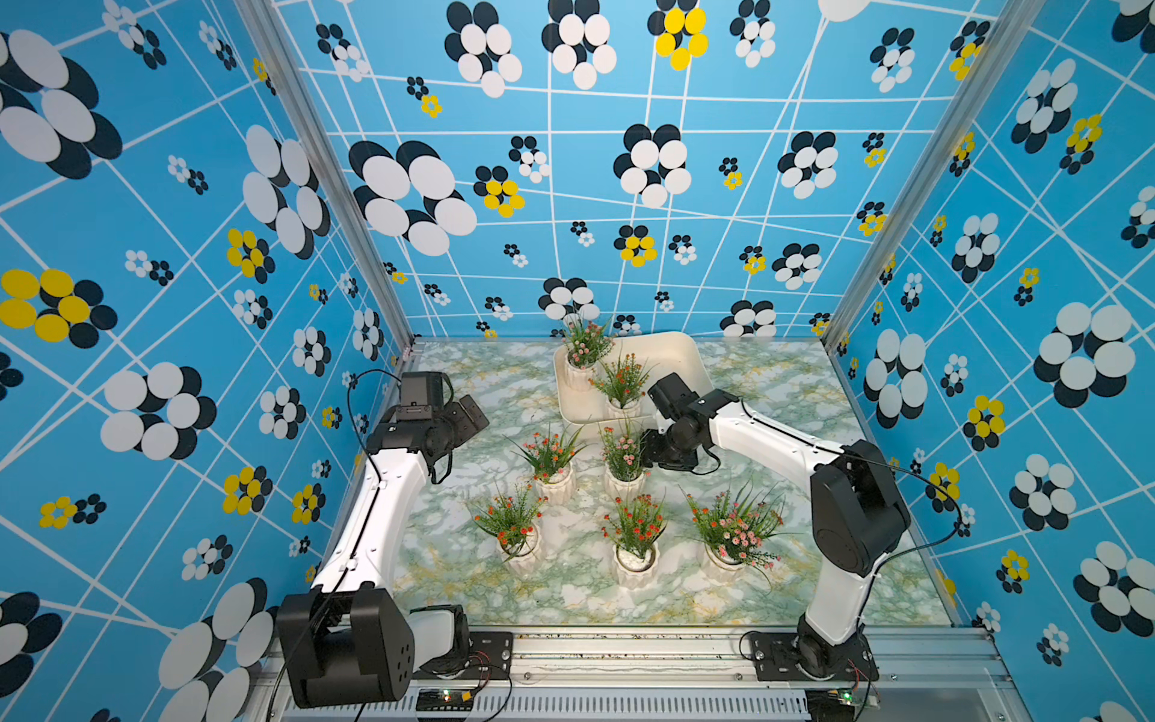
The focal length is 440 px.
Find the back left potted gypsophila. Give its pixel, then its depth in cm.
(586, 343), 102.1 cm
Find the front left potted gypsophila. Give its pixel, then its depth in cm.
(515, 521), 78.7 cm
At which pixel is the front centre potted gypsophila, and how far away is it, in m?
(633, 529), 0.737 m
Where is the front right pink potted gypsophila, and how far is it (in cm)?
(737, 532), 73.5 cm
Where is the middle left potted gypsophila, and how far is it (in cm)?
(551, 456), 85.1 cm
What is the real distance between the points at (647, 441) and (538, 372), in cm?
44.0
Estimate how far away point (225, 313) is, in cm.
66.9
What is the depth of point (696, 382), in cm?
115.8
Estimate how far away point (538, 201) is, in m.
0.967
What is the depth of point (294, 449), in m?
0.821
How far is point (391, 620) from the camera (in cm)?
41.8
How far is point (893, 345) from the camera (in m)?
1.008
